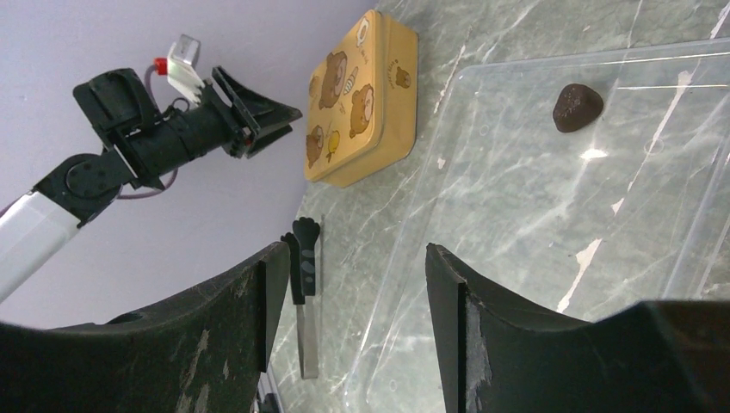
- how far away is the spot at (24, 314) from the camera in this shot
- The spot at (24, 314) sits about 586 mm away.
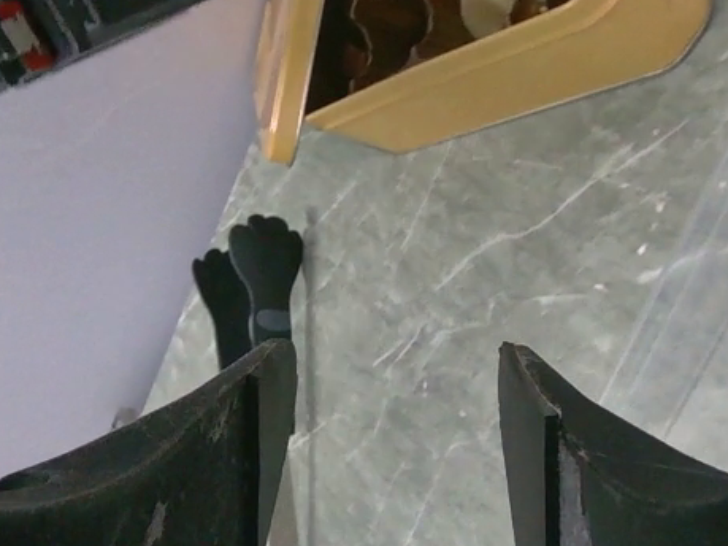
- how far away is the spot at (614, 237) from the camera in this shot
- The spot at (614, 237) sits about 243 mm away.
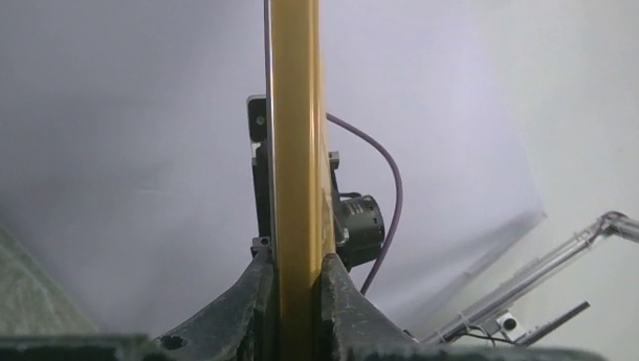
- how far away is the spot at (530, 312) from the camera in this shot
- The spot at (530, 312) sits about 994 mm away.
